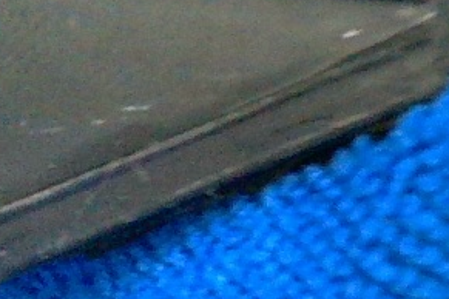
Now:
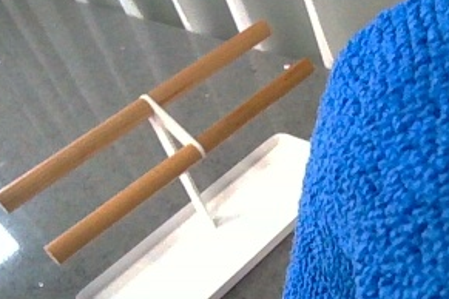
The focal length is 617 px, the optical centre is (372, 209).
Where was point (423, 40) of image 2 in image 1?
moved
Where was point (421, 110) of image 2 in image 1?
moved
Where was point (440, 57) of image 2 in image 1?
moved
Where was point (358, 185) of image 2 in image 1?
moved
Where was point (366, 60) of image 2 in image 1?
moved
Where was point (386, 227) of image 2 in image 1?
moved
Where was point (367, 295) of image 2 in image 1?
moved
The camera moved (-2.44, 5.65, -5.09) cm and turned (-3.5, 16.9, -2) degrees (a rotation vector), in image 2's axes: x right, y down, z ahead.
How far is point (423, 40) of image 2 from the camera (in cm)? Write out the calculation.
Match in image 1: it moved, so can't triangulate
Estimated depth ≈ 7.0 cm
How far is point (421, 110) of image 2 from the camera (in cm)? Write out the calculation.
Match in image 1: it moved, so can't triangulate
Estimated depth ≈ 6.7 cm
